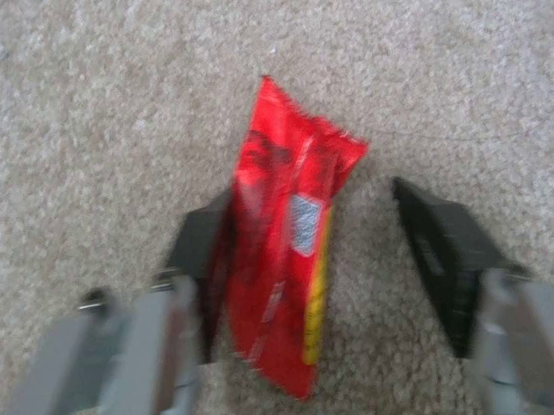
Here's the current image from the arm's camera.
1. Please report the distance between the lens and the red wrapper. Round it. Answer in a sentence.
The camera is 0.11 m from the red wrapper.
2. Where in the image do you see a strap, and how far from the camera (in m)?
There isn't a strap in this view.
3. How far do you reckon pixel <266, 90> is from pixel <521, 179>? Round it. Tell me briefly.
About 0.09 m apart.
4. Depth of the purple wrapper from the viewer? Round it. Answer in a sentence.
I can't see the purple wrapper here.
5. Is pixel <354, 57> further away from the camera than pixel <498, 366>? (yes/no)
Yes
